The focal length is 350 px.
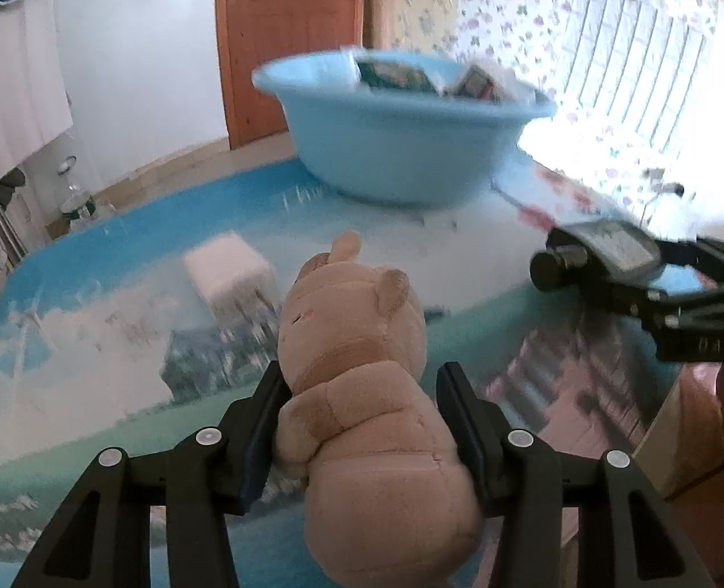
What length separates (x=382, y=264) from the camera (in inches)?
8.44

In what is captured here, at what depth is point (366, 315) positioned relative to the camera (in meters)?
0.10

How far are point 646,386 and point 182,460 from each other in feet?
0.73

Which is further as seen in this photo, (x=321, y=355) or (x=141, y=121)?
(x=141, y=121)

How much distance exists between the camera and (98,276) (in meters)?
0.20

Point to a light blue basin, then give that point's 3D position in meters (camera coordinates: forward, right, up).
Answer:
(393, 154), at (0.209, 0.020, 0.088)

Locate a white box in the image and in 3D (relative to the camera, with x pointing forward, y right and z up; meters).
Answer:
[229, 269], at (0.171, -0.068, 0.012)

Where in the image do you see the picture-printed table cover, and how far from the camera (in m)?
[103,354], 0.158 m

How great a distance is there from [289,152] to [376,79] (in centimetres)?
147.6

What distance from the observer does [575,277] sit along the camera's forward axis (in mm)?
175

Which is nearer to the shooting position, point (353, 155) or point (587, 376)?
point (587, 376)

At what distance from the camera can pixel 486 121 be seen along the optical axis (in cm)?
18.0

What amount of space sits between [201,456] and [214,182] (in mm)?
279

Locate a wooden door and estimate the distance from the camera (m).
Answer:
(290, 13), 1.265 m

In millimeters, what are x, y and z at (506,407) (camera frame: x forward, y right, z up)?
(147, 67, -53)

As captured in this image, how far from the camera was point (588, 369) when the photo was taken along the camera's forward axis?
16.0cm

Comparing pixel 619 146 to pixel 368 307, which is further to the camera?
pixel 619 146

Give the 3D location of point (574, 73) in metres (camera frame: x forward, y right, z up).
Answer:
(1.069, 0.912, 0.929)

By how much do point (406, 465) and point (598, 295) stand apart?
15.7cm

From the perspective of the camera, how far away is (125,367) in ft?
0.51

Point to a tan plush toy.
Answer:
(360, 354)

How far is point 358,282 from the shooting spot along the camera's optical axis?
10.7 centimetres
